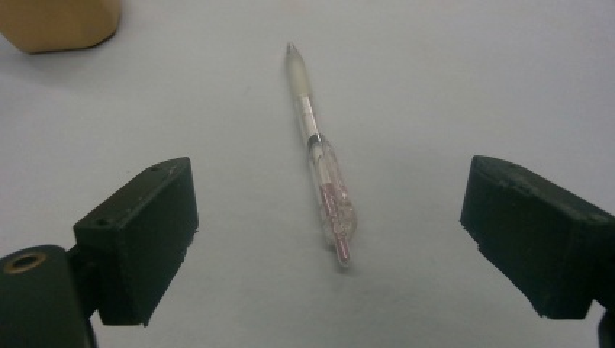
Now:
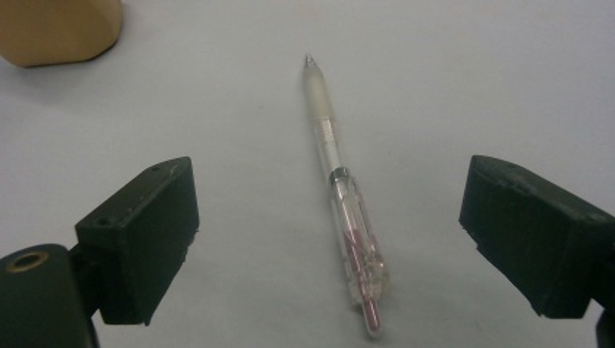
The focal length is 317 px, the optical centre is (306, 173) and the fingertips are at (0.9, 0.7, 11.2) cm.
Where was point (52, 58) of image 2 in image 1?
[57, 45]
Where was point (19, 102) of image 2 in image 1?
[25, 85]
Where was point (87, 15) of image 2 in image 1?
[90, 5]
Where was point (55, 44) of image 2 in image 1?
[60, 31]
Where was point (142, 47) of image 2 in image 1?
[140, 36]
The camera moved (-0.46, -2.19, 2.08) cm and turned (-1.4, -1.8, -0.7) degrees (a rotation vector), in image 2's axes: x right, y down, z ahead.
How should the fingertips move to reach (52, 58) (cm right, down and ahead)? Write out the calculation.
Same point in image 1: (57, 45)
Lens distortion: small
Without the rotation = (57, 45) rotated by (1.4, 1.8, 0.7) degrees = (72, 36)
Shift in y = 36 - 58 = -22 px
Pixels from centre = 36 - 173 = -137 px
Depth = (focal length × move down - pixels from centre × move ahead) / shift = (317 × (-2.19) - (-137) × 2.08) / (-22) = (-694.23 - (-284.96)) / (-22) = -409.27 / (-22) = 18.6 cm
Right of the camera ≈ -15.1 cm
Down from the camera ≈ -6.8 cm
Offset = (right, down, depth) - fingertips = (-15.1, -6.8, 18.6) - (0.9, 0.7, 11.2) = (-16.0, -7.5, 7.4) cm
Between the fingers? no
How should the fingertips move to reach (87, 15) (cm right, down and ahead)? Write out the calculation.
Same point in image 1: (90, 5)
Lens distortion: small
Without the rotation = (90, 5) rotated by (1.4, 1.8, 0.7) degrees = (104, -4)
Shift in y = -4 - 15 = -19 px
Pixels from centre = -4 - 173 = -177 px
Depth = (focal length × move down - pixels from centre × move ahead) / shift = (317 × (-2.19) - (-177) × 2.08) / (-19) = (-694.23 - (-368.16)) / (-19) = -326.07 / (-19) = 17.2 cm
Right of the camera ≈ -12.1 cm
Down from the camera ≈ -8.7 cm
Offset = (right, down, depth) - fingertips = (-12.1, -8.7, 17.2) - (0.9, 0.7, 11.2) = (-13.0, -9.4, 6.0) cm
Between the fingers? no
